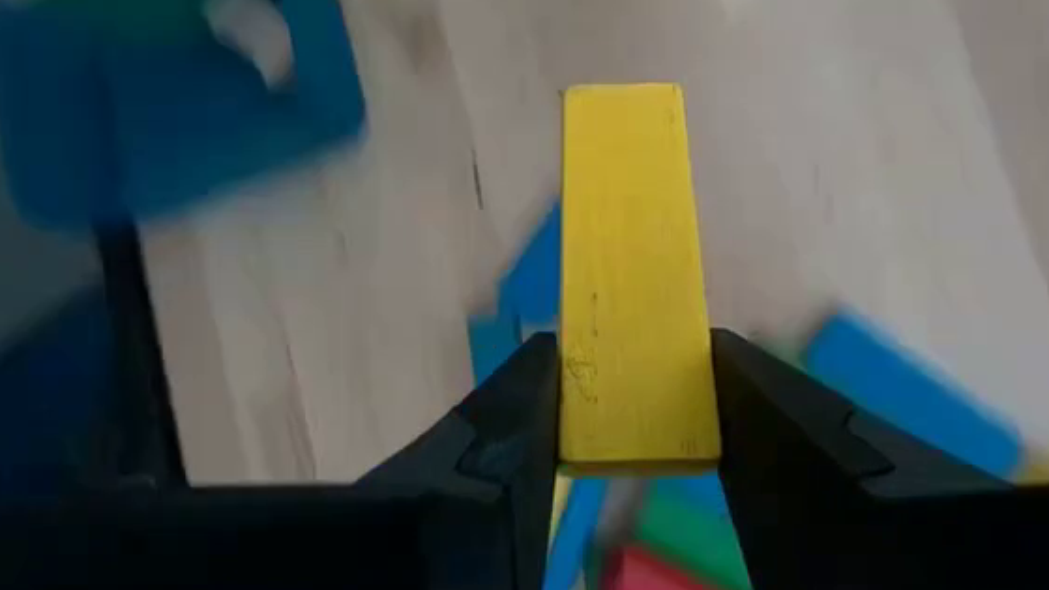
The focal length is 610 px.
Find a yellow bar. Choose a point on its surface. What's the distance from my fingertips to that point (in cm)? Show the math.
Where the fingertips would meet: pixel (624, 367), depth: about 10.9 cm
Yellow bar: pixel (635, 373), depth: about 9.4 cm
Forward = object depth - fingertip depth = 9.4 - 10.9 = -1.5 cm
Right of the fingertips: about 0.0 cm
Down from the fingertips: about -0.2 cm
Straight-line distance = sqrt(forward^2 + right^2 + down^2) = sqrt((-1.5)^2 + 0.0^2 + (-0.2)^2) = 1.5 cm
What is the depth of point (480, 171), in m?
0.33
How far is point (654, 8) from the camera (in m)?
0.31
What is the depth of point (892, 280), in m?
0.28
